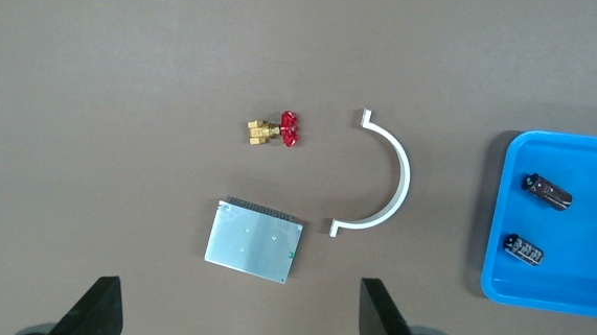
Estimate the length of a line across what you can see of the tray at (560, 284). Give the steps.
True size ≈ 26.3 cm
Edge pixels: (537, 307), (557, 132)
Size in pixels = √((557 - 537)² + (307 - 132)²) = 176 px
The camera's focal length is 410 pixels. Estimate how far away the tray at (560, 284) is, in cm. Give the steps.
Depth = focal length × true size / size in pixels = 410 × 26.3 / 176 = 61.3 cm
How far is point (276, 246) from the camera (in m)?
0.609
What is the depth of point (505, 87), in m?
0.588
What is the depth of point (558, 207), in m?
0.576
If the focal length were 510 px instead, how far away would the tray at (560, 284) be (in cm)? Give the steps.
Depth = focal length × true size / size in pixels = 510 × 26.3 / 176 = 76.2 cm
